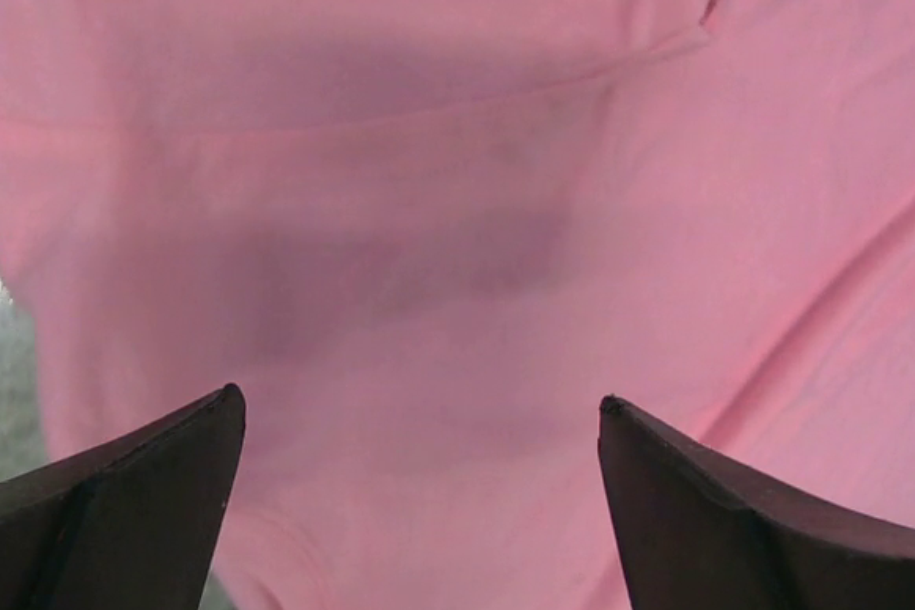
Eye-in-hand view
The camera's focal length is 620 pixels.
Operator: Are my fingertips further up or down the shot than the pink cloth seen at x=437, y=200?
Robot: The fingertips are further down in the shot.
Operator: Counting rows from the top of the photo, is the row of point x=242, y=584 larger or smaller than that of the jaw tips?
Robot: The row number is larger for point x=242, y=584.
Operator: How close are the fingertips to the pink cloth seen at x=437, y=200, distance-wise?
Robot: The pink cloth sits 7.9 cm from the gripper's fingertips.
